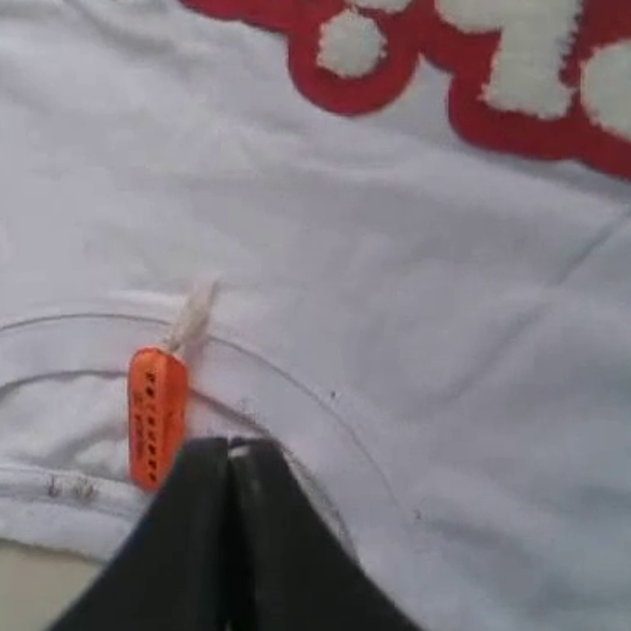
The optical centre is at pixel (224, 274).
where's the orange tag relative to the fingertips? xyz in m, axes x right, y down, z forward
(-0.022, -0.002, 0.129)

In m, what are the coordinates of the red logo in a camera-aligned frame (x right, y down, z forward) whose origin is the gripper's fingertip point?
(0.103, -0.099, 0.118)

